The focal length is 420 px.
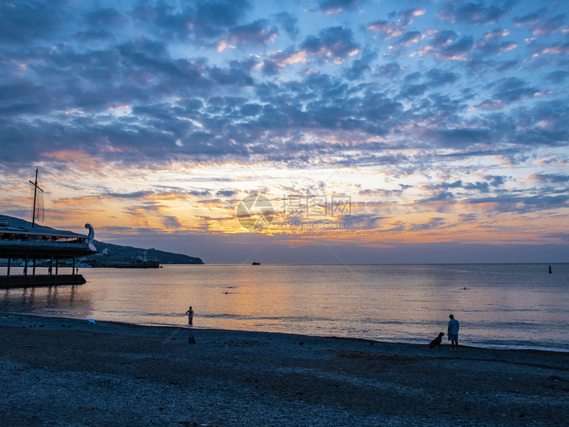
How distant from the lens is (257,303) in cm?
6179

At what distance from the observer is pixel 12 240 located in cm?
7073

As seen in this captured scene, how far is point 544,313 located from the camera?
1868 inches

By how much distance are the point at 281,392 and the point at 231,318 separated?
3199 centimetres

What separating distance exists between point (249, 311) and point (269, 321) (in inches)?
396

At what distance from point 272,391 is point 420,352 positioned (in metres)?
12.7

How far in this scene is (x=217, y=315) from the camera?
46.4 metres

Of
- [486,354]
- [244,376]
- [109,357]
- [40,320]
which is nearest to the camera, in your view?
[244,376]

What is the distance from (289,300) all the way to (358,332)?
32214mm

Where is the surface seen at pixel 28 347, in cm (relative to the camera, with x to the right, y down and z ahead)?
(-1208, 636, 2021)

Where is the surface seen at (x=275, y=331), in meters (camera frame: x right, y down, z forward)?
(-0.73, 9.88, 35.24)

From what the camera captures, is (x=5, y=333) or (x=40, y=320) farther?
(x=40, y=320)

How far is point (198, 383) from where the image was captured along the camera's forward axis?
1450 centimetres

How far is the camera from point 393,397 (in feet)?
43.6

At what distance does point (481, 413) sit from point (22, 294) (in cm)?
7091

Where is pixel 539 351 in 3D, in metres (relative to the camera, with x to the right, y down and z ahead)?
(15.70, 8.51, 25.54)

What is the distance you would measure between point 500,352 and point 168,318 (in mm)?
30451

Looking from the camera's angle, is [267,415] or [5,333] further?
[5,333]

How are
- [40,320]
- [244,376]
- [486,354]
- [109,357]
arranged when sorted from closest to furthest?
[244,376]
[109,357]
[486,354]
[40,320]

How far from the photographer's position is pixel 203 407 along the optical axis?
38.3ft

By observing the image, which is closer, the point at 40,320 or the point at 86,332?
the point at 86,332

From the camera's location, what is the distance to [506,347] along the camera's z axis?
28.0m

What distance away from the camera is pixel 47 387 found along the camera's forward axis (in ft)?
43.3
